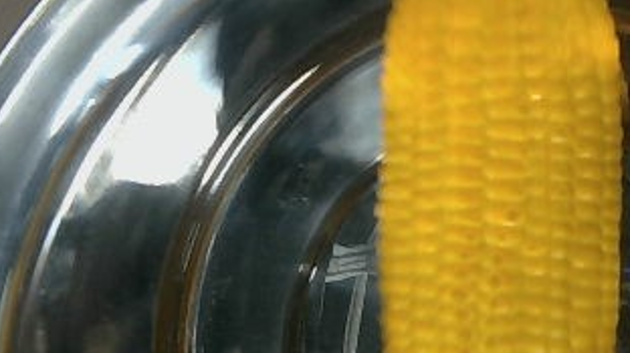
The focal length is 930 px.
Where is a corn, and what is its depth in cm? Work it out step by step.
Pixel: (501, 73)
Opposite edges: (381, 264), (619, 269)
Span in the image = √((619 - 381)² + (269 - 264)²) = 238 px
True span ≈ 5.1 cm
Depth = focal length × true span / span in the image = 930 × 5.1 / 238 = 19.9 cm
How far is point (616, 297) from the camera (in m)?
0.20
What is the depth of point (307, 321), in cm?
26.0
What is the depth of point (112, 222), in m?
0.22
